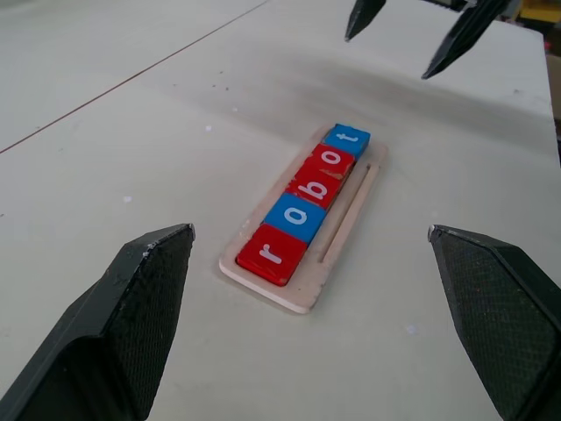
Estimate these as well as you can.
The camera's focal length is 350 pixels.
Input: Please give distance of pixel 277,124 from pixel 404,391. In metres, please. Tell me briefly.
Output: The estimated distance from pixel 404,391 to pixel 277,124 is 0.221 metres.
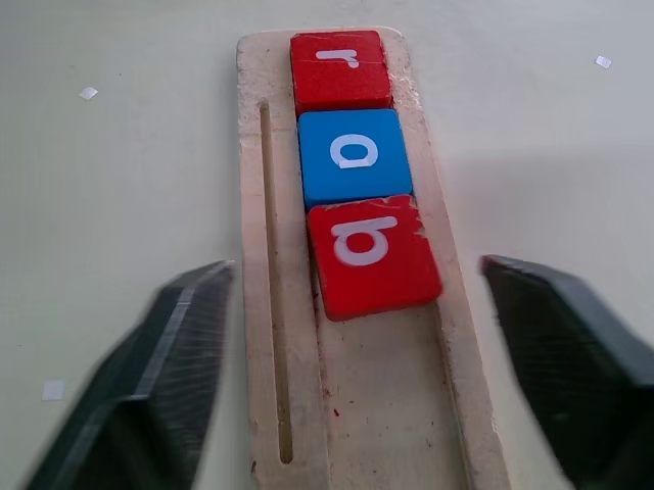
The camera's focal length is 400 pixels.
Input: Please give distance of pixel 366,356 from pixel 158,249. In metres, please. Tell me briefly.
Output: The estimated distance from pixel 158,249 to pixel 366,356 is 0.066 metres.
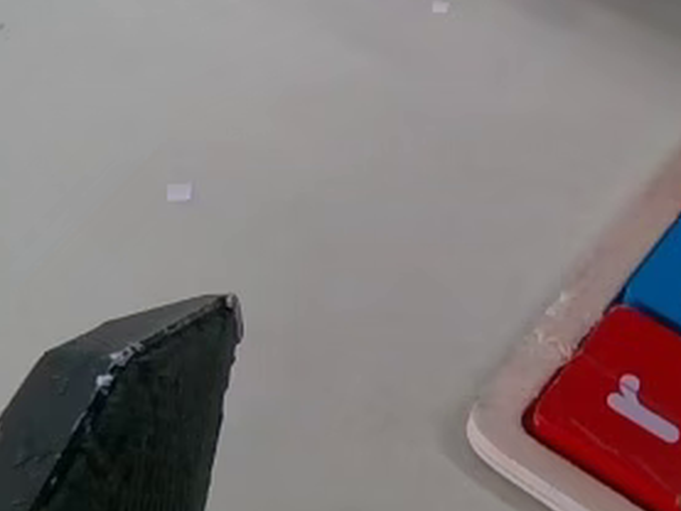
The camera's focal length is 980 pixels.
Input: Please give distance of pixel 404,369 from pixel 279,153. In metres, please. Tell me briefly.
Output: The estimated distance from pixel 279,153 to pixel 404,369 is 0.060 metres.
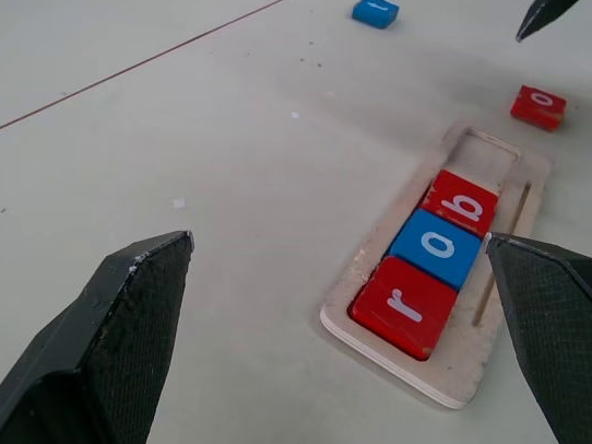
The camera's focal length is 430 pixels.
Input: Please give distance of pixel 121,281 from pixel 460,370. In metres, please. Tell me briefly.
Output: The estimated distance from pixel 460,370 to pixel 121,281 is 0.123 metres.
